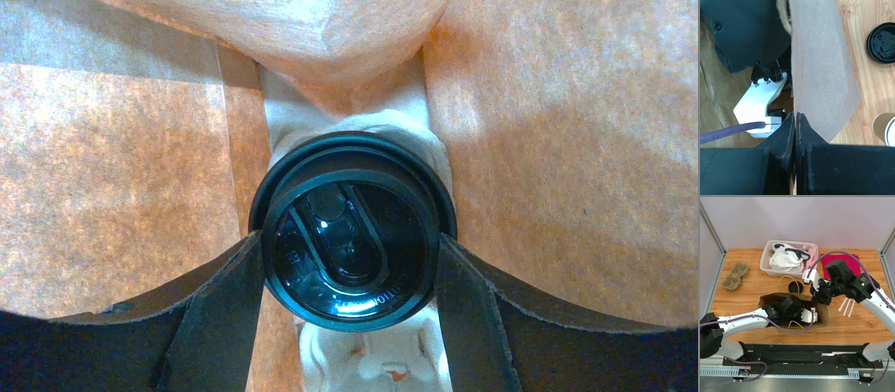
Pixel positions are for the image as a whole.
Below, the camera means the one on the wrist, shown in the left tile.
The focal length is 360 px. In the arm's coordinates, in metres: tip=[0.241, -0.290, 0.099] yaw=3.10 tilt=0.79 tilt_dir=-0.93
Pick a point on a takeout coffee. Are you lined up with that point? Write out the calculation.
Takeout coffee: pixel (353, 245)
Where the gripper would land if lowered straight down: (352, 244)
Error right in the image ≈ 0.003 m
Error up in the image ≈ 0.002 m
Image right, in the arm's axes = (cos(yaw), sin(yaw)) = (cos(3.10), sin(3.10)) = (-0.999, 0.042)
Image up, in the arm's axes = (-sin(yaw), cos(yaw)) = (-0.042, -0.999)
Move = error right × image right + error up × image up = 0.003 × (-0.999, 0.042) + 0.002 × (-0.042, -0.999) = (-0.003, -0.002) m
Goal = tip + move = (0.241, -0.290) + (-0.003, -0.002) = (0.238, -0.292) m
Distance to move = √((-0.003)² + (-0.002)²) = 0.004 m
Lined up (within 0.02 m)? 0.004 < 0.02, so yes
